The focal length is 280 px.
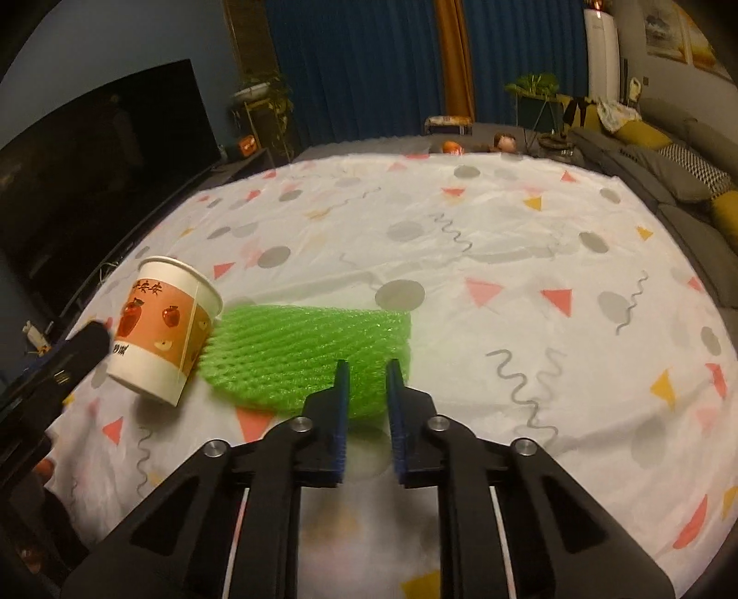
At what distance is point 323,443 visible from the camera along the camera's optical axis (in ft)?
0.241

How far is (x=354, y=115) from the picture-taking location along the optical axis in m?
2.528

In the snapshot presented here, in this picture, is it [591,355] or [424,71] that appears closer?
[591,355]

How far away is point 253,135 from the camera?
1.737 meters

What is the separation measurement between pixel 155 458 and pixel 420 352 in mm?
178

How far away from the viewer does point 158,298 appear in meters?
0.130

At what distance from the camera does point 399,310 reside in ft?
0.570

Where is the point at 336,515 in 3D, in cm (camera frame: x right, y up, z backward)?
(-1.3, -9.3, -9.7)

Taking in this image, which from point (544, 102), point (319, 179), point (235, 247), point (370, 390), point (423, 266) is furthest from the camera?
point (544, 102)

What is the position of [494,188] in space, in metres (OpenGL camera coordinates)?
(0.136, 0.121, -0.267)

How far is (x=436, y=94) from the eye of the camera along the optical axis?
2208 millimetres

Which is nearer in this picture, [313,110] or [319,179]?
[319,179]

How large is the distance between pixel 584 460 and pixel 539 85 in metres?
1.276

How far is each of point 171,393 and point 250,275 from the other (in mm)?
129

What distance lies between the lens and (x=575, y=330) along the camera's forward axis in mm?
138

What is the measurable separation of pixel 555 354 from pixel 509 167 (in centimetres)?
27.1

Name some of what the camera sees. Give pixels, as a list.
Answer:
- bumpy green foam net [305,355]

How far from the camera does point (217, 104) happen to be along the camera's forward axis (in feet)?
5.010
